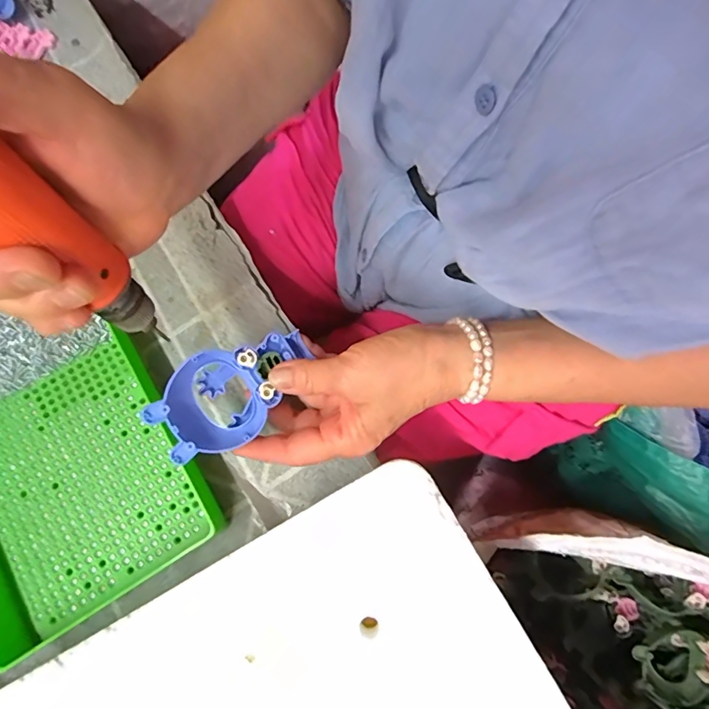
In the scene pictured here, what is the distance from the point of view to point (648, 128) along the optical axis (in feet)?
0.556

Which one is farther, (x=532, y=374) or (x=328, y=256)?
(x=328, y=256)

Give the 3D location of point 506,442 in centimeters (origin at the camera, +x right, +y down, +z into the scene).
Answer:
(12.9, 7.5, 38.7)

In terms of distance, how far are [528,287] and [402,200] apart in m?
0.140

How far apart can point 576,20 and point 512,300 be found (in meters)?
0.119

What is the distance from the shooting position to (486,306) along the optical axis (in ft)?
1.085

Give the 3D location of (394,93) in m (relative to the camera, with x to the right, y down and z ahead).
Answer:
(0.020, -0.131, 0.229)

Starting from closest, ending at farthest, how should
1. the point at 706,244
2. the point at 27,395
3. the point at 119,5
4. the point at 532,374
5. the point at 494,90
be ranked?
the point at 706,244, the point at 494,90, the point at 532,374, the point at 27,395, the point at 119,5

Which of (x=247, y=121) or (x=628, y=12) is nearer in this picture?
(x=628, y=12)

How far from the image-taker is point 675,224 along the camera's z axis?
0.541 ft

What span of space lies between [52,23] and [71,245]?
396 mm

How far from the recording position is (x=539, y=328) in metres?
0.273

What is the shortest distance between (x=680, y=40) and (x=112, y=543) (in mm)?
390

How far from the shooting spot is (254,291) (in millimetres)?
351

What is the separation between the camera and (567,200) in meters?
0.195

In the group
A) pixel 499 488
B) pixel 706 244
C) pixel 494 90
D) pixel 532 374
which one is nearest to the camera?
pixel 706 244

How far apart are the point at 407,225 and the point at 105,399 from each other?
252 millimetres

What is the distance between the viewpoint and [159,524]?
0.309 metres

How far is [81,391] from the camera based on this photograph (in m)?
0.333

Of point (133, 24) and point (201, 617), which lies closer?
point (201, 617)

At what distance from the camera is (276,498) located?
31.5 centimetres

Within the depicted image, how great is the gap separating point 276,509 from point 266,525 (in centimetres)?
1.2

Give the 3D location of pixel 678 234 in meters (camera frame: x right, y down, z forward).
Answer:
(0.116, -0.043, 0.164)
